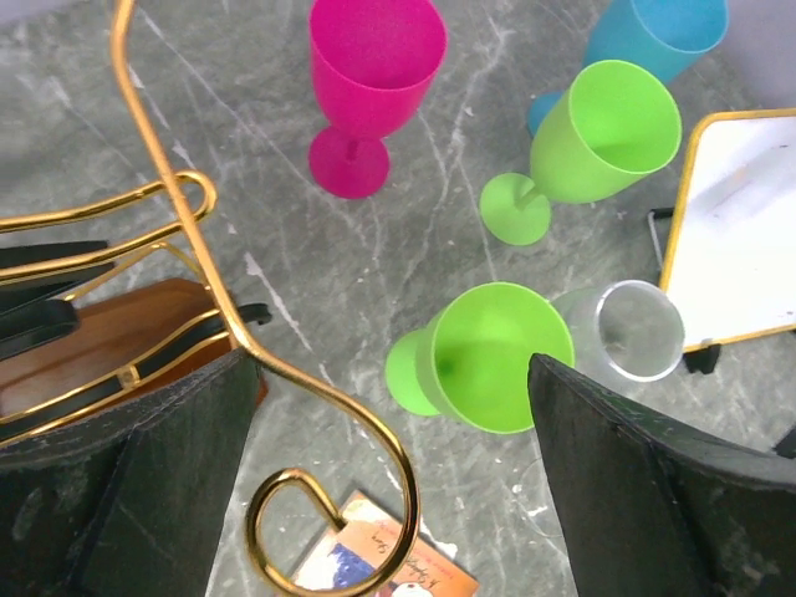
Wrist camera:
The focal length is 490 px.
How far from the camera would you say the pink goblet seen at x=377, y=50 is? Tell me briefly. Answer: About 13.5 inches.
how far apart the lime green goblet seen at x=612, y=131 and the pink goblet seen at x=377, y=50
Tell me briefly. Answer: roughly 7.4 inches
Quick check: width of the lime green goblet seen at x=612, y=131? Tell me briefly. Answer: Around 2.8 inches across.
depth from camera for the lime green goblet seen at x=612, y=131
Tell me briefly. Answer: 14.6 inches, roughly.
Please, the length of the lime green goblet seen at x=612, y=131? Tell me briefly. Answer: 7.1 inches or so.
